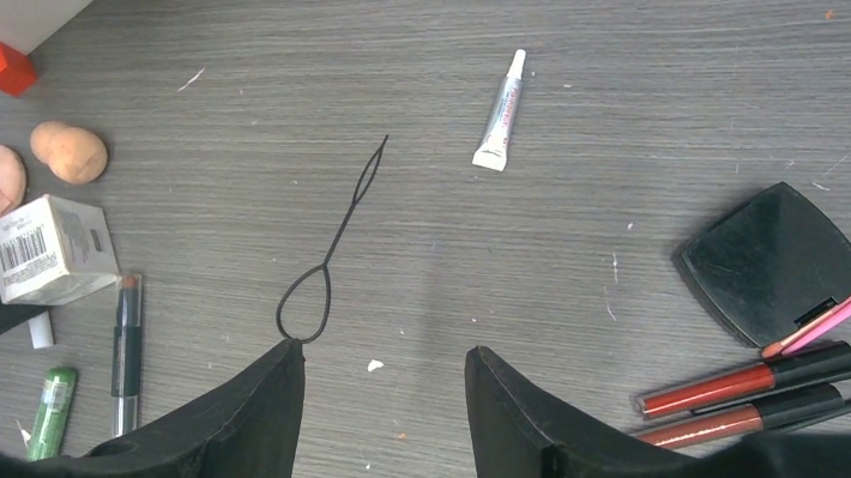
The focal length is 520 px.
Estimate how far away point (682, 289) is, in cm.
28.5
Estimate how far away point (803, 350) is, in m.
0.266
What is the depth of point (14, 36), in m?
0.385
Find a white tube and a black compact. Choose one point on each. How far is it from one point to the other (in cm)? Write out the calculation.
White tube: pixel (493, 152), depth ≈ 30.8 cm
Black compact: pixel (771, 266), depth ≈ 25.7 cm
Difference in the image plane ≈ 14.8 cm
Depth difference = 30.8 − 25.7 = 5.1 cm
Distance = √(difference in the image plane² + depth difference²) = √(14.8² + 5.1²) = 15.7 cm
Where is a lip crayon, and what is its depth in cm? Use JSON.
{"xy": [785, 370], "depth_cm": 26.1}
